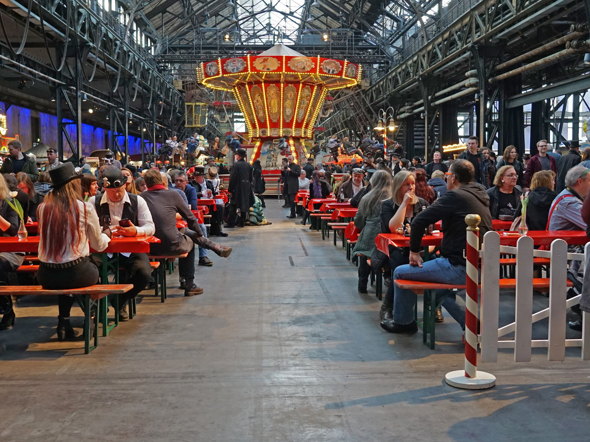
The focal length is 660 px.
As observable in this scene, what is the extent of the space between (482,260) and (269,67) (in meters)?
20.5

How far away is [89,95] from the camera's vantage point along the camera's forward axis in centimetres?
2058

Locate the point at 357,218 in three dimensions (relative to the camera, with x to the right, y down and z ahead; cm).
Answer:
(66, -2, 709)

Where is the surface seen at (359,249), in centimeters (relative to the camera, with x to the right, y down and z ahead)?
(67, 30, 692)

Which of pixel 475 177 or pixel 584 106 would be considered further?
pixel 584 106

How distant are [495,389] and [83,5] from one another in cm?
1773

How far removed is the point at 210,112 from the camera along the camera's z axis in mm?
49216

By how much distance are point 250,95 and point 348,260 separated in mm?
17475

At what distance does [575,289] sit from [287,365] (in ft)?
8.25

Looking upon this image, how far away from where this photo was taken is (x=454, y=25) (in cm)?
1998

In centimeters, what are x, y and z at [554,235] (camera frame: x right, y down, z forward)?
(218, 12, 563)

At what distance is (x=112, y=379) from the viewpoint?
4.29 m

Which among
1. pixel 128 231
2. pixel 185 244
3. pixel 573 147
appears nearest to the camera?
pixel 128 231

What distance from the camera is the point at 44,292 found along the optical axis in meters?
4.84

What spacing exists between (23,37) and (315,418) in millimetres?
12776

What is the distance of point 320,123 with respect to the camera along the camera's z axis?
56.9m

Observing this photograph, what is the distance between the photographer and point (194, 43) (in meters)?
34.1

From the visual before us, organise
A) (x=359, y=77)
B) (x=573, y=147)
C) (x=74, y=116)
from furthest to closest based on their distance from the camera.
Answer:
(x=359, y=77)
(x=74, y=116)
(x=573, y=147)

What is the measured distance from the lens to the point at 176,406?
3.80 m

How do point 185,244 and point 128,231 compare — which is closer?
point 128,231

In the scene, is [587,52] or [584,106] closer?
[587,52]

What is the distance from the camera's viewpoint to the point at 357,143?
120 ft

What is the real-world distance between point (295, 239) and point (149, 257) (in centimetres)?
559
